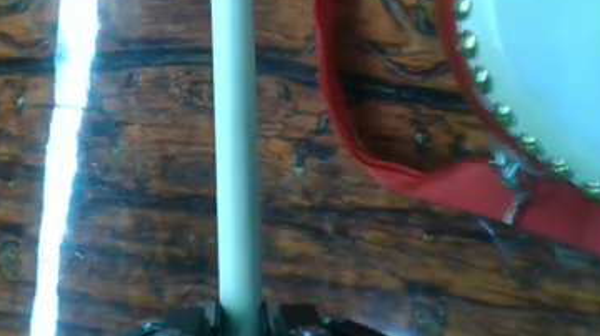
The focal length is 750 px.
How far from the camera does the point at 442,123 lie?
0.368m

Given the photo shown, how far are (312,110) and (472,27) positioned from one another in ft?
0.469

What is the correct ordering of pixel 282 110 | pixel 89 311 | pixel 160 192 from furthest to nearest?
pixel 89 311 → pixel 160 192 → pixel 282 110

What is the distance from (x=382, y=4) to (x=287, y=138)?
84 millimetres

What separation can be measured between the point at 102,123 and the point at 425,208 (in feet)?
0.591

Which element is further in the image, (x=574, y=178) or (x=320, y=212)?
(x=320, y=212)

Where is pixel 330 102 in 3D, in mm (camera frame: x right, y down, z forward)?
(14, -31, 353)

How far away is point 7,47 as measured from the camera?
1.363 ft

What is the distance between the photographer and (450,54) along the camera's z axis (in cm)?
28.2

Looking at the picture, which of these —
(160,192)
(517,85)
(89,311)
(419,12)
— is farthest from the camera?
(89,311)

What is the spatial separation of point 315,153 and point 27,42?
0.175m

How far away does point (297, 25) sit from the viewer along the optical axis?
37.3cm

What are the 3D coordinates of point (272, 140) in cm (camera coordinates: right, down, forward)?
(-1.4, -1.4, 39.1)

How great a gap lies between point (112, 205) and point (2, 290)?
0.319 ft

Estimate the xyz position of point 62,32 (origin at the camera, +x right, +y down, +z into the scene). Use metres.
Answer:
(-0.131, -0.075, 0.405)

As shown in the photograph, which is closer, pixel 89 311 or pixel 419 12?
pixel 419 12

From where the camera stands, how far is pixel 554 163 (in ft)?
0.837

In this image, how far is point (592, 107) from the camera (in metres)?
0.241

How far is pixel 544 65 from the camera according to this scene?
0.792 ft

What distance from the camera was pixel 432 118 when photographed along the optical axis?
0.368m

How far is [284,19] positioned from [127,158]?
4.69 inches

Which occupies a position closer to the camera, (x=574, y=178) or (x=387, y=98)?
(x=574, y=178)

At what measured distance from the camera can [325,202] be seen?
39.2 centimetres
